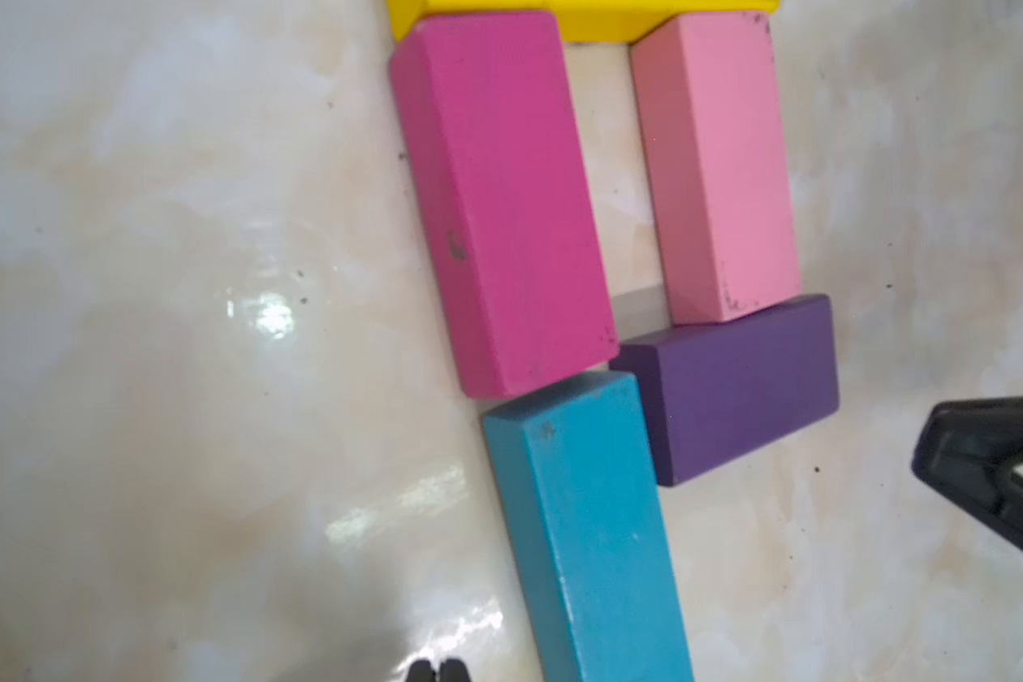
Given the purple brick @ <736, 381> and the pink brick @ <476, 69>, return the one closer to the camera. Looks like the pink brick.
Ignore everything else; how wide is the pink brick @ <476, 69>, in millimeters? roughly 31 millimeters
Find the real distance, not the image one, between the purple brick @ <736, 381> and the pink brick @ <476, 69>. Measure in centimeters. That's roughly 8.1 centimeters.
